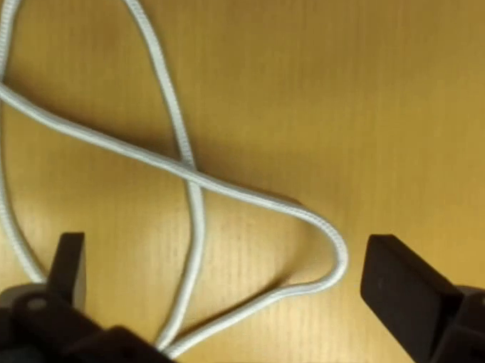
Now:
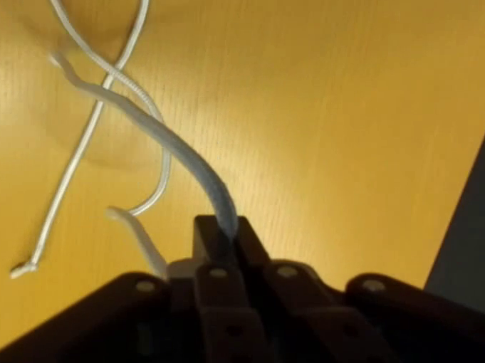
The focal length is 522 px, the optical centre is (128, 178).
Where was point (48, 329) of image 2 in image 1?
on the gripper
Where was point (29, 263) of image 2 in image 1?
out of view
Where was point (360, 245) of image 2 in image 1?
out of view
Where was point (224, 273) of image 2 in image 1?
on the gripper
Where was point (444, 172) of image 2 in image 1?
out of view
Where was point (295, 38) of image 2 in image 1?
[464, 271]
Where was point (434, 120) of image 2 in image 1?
out of view
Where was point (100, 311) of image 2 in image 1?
on the gripper
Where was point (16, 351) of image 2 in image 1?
on the gripper
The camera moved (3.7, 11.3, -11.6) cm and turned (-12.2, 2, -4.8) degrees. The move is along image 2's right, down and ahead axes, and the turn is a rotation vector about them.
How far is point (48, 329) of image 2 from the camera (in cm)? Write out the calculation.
In image 1: it moves with the camera, so can't triangulate
Estimated depth ≈ 10.5 cm
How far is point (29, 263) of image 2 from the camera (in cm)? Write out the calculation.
In image 1: out of view, so can't triangulate
Estimated depth ≈ 44.1 cm
